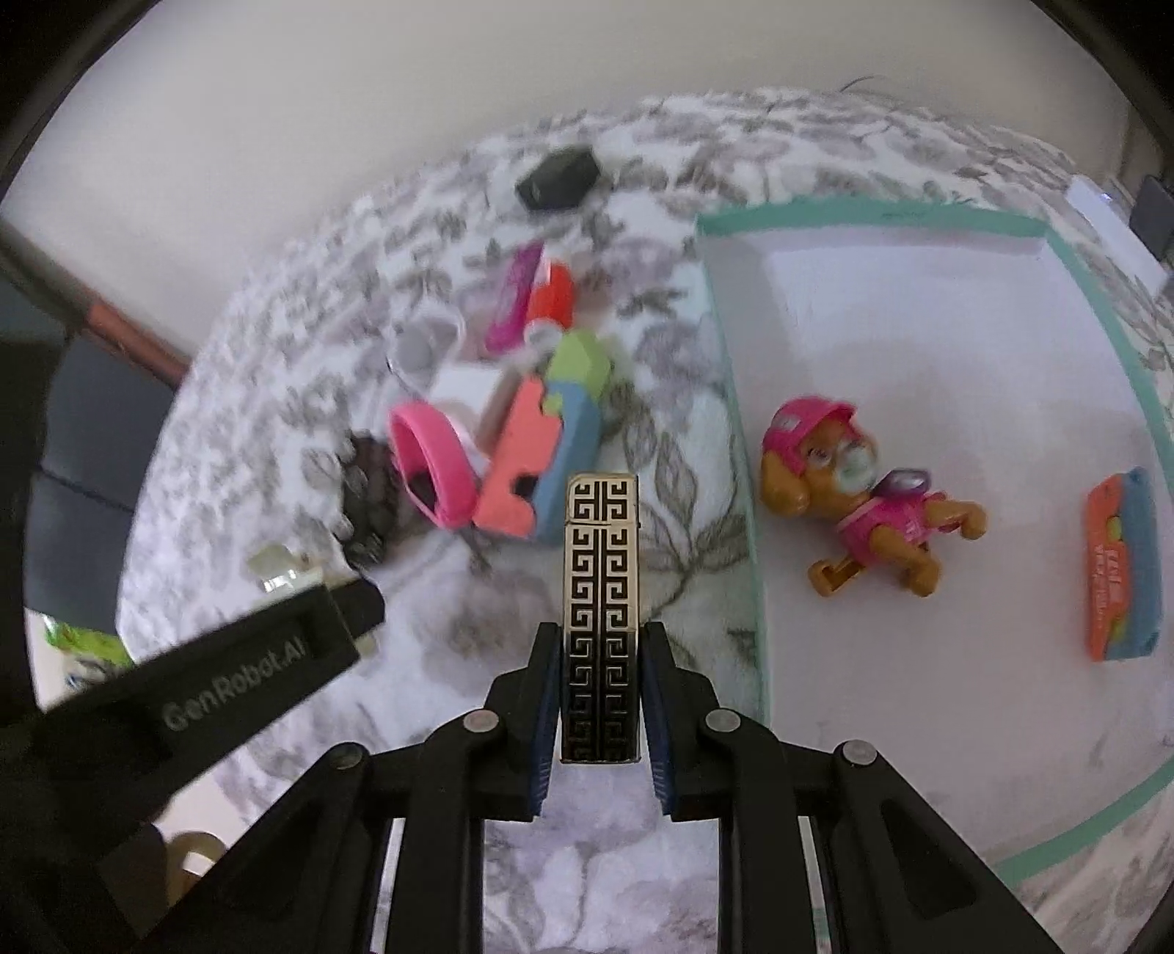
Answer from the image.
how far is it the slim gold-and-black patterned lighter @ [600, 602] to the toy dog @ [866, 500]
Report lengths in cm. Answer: roughly 9.1 cm
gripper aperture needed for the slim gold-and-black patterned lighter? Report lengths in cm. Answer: roughly 2.0 cm
